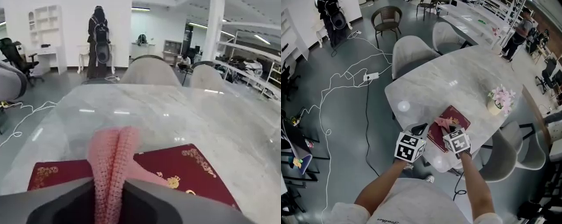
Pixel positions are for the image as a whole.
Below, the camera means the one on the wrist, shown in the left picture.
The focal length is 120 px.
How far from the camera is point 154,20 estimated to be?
4360 mm

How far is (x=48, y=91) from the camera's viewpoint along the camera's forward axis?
189.2 cm

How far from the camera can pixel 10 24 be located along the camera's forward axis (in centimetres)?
189.0

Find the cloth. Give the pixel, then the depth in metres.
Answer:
(110, 181), 0.079 metres

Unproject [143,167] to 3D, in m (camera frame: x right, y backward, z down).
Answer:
(0.005, -0.143, 0.065)

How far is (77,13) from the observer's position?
8.015 feet

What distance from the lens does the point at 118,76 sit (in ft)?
9.907

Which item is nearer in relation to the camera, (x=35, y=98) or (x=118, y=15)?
(x=35, y=98)

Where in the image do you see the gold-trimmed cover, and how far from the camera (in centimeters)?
(192, 168), 14.9 centimeters

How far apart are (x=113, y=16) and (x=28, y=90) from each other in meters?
2.764

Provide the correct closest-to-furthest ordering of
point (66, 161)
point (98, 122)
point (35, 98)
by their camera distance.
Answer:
point (66, 161), point (98, 122), point (35, 98)

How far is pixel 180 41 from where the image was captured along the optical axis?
195.33 inches

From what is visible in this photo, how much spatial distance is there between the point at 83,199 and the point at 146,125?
0.230 meters

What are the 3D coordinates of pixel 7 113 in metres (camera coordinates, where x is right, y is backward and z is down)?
(-1.907, -1.162, 0.013)

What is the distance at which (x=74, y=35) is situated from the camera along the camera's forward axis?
8.907 feet

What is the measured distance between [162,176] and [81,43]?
3.718 meters

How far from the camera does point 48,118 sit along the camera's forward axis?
9.66 inches

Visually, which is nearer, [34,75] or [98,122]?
[98,122]

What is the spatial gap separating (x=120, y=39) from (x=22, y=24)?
290.9 cm
